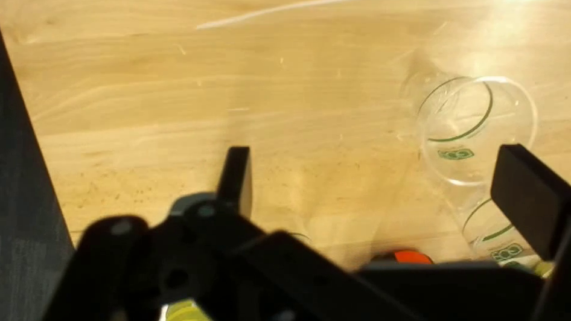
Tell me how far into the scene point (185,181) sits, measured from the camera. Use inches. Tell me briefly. 17.9 inches from the camera.
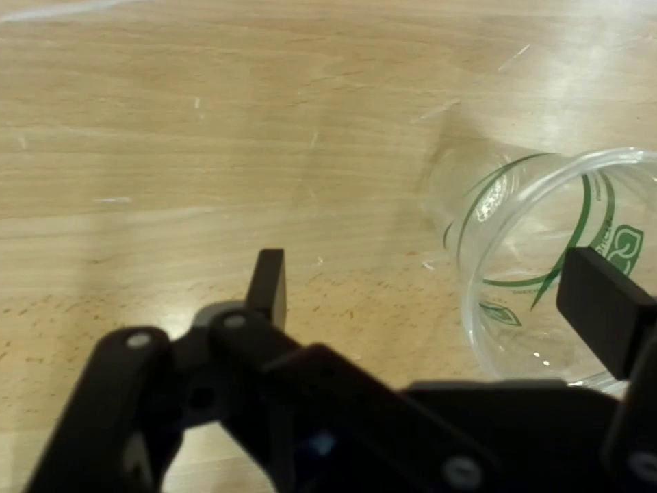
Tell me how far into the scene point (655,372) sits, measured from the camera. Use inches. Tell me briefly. 3.5 inches from the camera.
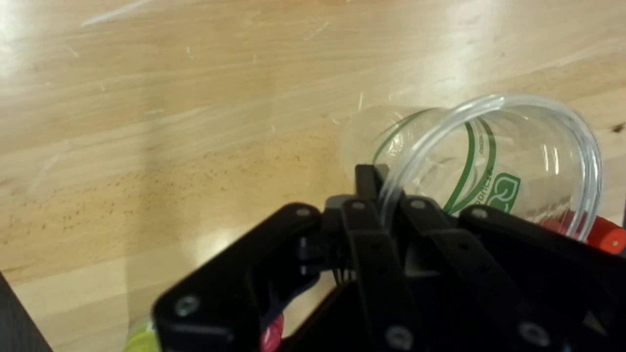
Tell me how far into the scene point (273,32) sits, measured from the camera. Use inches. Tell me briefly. 13.0 inches from the camera.
